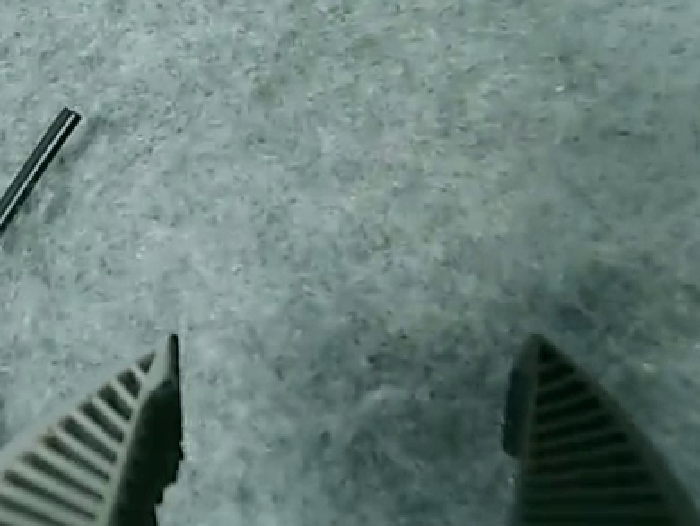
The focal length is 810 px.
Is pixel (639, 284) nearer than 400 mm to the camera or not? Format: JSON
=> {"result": true}
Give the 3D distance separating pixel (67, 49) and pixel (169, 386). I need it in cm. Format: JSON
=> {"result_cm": 13.5}
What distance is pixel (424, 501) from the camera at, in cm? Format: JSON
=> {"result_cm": 16.1}
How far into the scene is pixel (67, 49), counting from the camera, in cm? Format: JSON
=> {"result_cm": 21.4}
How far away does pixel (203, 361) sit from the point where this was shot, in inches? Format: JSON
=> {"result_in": 7.0}
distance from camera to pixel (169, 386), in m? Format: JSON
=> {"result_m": 0.116}
